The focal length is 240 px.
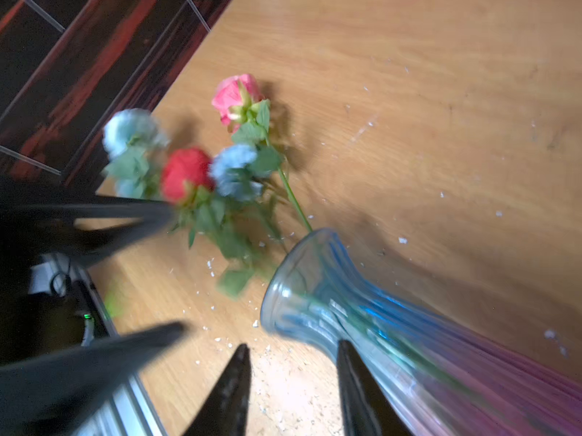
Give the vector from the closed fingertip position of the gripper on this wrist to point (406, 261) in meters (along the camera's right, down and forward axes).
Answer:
(0.112, -0.011, 0.140)

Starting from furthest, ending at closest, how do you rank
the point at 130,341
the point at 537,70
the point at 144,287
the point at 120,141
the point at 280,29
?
1. the point at 280,29
2. the point at 144,287
3. the point at 120,141
4. the point at 537,70
5. the point at 130,341

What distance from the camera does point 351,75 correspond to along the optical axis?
33.5cm

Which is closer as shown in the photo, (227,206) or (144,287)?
(227,206)

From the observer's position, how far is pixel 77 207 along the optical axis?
12.7cm

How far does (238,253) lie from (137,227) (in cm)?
15.0

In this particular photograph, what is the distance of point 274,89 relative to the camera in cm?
38.6

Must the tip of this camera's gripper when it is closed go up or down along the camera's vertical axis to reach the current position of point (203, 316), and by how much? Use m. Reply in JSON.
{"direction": "down", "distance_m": 0.065}

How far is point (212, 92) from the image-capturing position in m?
0.451

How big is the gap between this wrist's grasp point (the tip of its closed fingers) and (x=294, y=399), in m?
0.179

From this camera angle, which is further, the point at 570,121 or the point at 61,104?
the point at 61,104

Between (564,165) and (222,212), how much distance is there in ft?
1.049

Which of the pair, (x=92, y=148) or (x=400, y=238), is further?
(x=92, y=148)

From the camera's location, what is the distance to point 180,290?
0.333m

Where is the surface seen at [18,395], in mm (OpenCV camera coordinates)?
(-84, 51, 75)

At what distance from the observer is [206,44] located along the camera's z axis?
51.4 cm

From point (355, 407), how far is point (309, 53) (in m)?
0.426

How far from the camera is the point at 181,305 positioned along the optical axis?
324 mm

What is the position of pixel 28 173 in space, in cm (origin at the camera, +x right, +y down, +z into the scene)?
(-52.6, -8.3, 47.9)

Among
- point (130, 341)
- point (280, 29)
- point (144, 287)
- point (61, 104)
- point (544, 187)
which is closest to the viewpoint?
point (130, 341)

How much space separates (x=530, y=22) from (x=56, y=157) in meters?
0.787

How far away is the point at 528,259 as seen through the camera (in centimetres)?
20.2

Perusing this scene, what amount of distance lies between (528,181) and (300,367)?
262 mm

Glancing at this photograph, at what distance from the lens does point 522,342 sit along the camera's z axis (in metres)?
0.187

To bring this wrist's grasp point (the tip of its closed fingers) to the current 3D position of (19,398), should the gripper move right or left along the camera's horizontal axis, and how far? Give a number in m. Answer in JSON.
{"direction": "left", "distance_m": 0.084}

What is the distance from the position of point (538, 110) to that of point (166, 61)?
667 mm

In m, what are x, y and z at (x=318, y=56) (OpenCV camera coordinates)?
(0.042, -0.230, 0.372)
